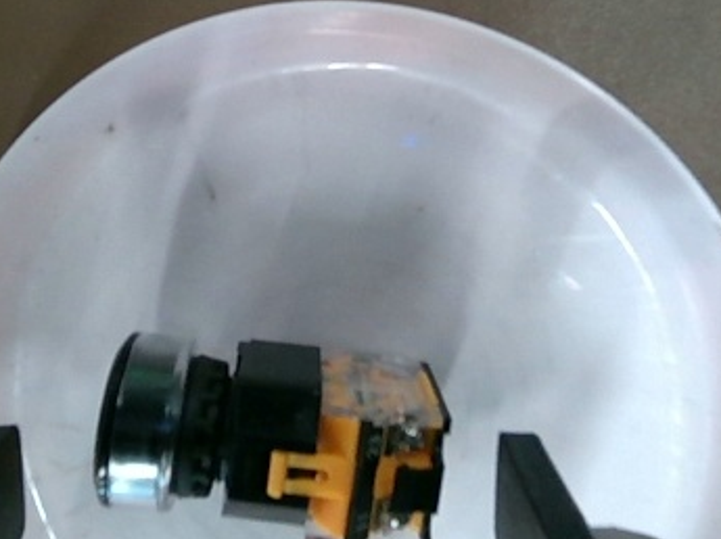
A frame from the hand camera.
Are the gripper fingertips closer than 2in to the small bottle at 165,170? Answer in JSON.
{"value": null}
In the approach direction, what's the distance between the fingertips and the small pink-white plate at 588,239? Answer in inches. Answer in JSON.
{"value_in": 0.6}
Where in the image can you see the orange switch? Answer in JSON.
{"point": [274, 448]}
